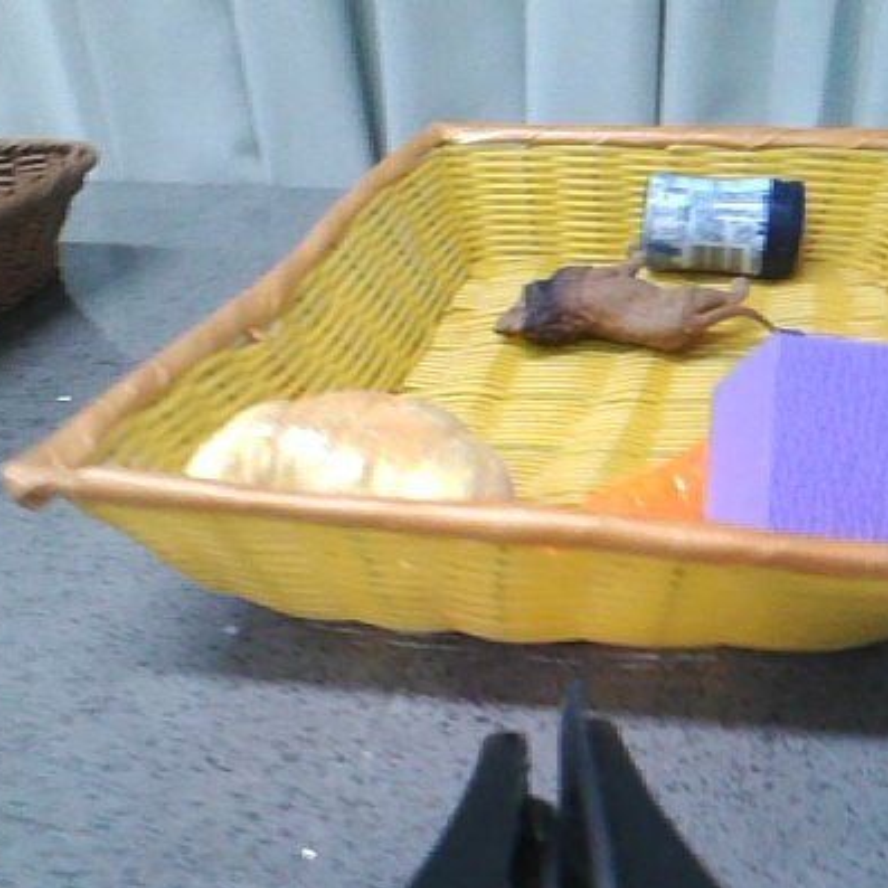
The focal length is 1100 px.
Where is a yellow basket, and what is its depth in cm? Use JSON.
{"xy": [562, 571], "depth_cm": 28.0}
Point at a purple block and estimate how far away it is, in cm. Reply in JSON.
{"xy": [857, 437], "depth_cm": 28.4}
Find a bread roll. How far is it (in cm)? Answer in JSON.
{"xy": [350, 448], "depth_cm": 32.6}
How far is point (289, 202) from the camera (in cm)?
75.5
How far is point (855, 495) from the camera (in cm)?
28.1
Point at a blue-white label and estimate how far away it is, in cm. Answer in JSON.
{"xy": [723, 224], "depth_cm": 53.9}
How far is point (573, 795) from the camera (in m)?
0.096
